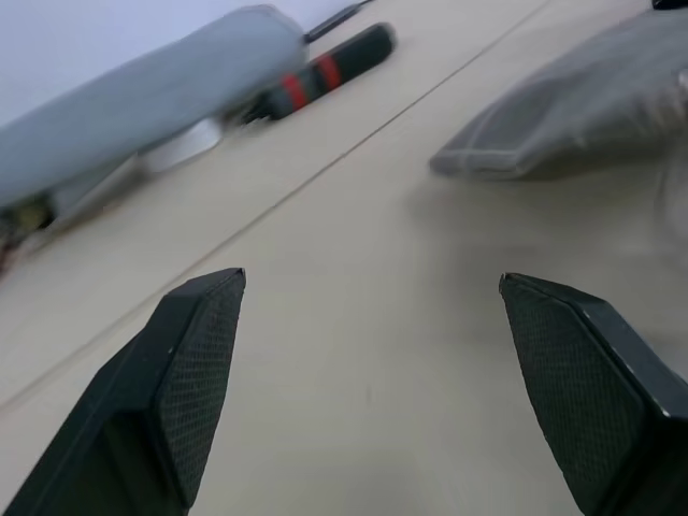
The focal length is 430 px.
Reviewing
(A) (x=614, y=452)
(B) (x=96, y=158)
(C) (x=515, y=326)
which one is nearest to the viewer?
(A) (x=614, y=452)

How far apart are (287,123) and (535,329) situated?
0.36 meters

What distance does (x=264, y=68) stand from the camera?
18.70 inches

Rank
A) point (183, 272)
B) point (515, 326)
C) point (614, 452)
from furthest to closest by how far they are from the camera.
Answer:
point (183, 272) → point (515, 326) → point (614, 452)

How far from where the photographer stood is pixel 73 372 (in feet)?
0.78

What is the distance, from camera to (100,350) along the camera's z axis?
0.24 metres

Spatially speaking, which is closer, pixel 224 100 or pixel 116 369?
pixel 116 369

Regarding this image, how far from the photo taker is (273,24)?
0.47 m

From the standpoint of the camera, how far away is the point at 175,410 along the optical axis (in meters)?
0.06

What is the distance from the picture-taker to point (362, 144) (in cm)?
29.6

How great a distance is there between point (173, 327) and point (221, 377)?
0.065 feet

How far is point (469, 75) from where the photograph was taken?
12.03 inches

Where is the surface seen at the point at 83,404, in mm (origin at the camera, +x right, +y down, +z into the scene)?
(-36, 20, 59)

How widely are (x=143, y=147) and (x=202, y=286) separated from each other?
393 mm

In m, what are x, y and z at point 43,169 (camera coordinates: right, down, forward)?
(-0.257, -0.079, 0.365)

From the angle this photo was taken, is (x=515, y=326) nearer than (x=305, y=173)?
Yes

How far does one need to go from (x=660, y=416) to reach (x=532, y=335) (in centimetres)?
3.2

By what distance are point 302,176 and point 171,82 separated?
0.787ft

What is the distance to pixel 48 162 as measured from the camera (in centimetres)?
36.7

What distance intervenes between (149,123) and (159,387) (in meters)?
0.42

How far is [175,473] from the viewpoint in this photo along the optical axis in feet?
0.20

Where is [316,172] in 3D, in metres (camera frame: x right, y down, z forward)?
(-0.017, -0.061, 0.295)

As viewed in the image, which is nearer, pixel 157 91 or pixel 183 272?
pixel 183 272
